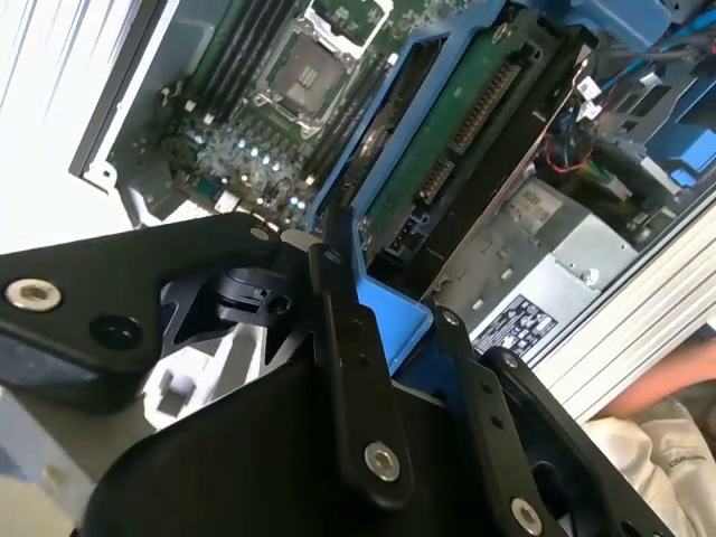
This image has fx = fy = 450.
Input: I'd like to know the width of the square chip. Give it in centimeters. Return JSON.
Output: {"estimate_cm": 5.3}
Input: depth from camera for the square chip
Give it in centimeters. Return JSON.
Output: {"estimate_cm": 44.4}
